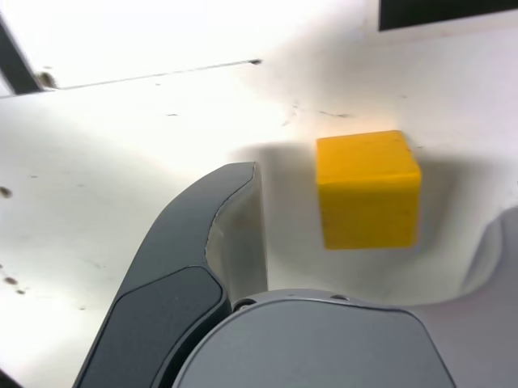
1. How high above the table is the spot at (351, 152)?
Its height is 21 mm.
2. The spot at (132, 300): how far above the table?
It's 111 mm up.
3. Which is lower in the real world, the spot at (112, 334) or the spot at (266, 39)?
The spot at (266, 39) is lower.
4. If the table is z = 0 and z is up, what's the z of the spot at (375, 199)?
Its height is 48 mm.
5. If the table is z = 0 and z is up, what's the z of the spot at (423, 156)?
Its height is 0 mm.
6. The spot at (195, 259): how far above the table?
It's 99 mm up.
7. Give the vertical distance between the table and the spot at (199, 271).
Its height is 102 mm.
